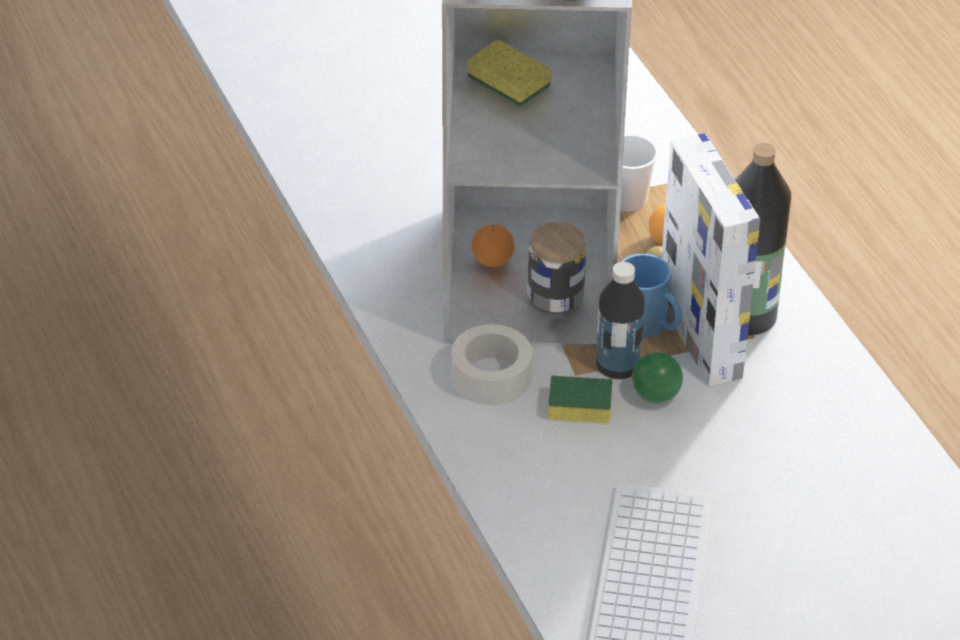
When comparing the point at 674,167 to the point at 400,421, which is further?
the point at 400,421

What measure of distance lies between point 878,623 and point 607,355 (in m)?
0.56

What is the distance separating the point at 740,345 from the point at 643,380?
14.8 centimetres

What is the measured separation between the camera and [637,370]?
11.839 ft

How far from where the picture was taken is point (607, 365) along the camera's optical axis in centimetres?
366.1

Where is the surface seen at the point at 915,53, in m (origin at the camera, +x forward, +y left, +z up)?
(5.198, -0.871, 0.533)

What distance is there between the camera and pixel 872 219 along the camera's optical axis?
4835 mm

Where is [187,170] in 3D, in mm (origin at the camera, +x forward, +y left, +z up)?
(4924, 554, 283)

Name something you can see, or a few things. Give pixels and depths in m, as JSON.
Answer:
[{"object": "bottle", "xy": [620, 324], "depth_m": 3.599}, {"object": "cup", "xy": [637, 171], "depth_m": 3.865}]

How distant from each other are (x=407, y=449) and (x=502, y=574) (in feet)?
3.28

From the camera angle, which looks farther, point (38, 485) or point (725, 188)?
point (38, 485)

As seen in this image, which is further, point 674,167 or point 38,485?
point 38,485

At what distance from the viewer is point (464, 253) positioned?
3854 mm

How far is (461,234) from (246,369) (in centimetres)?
78.7

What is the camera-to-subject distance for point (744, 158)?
496.0 centimetres

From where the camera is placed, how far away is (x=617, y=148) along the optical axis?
353.8 centimetres

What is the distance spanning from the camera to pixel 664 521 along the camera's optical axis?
3.46 meters

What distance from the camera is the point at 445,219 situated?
11.678ft
